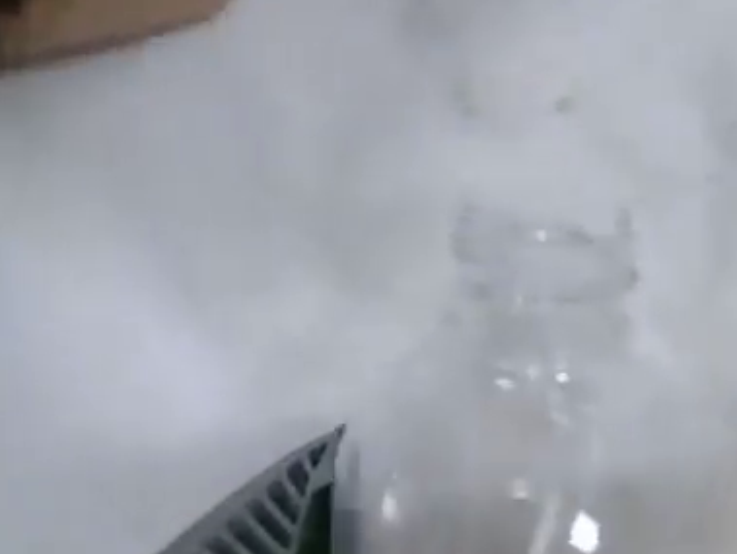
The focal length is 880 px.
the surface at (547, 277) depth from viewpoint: 5 in.
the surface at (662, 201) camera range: 5 in.
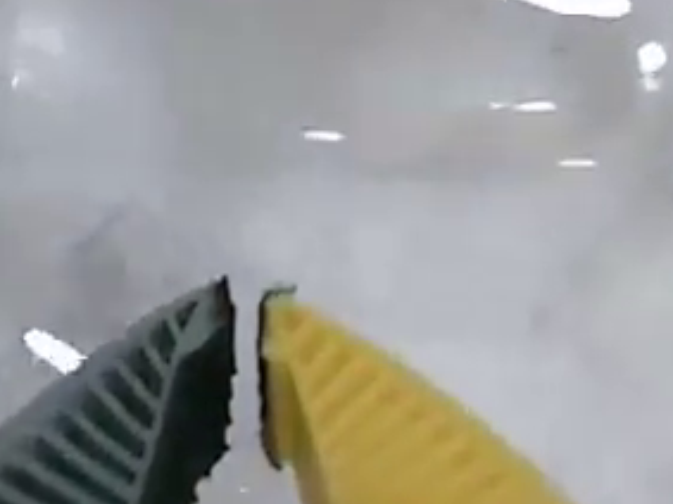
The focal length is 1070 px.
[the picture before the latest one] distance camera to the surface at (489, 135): 5 in.
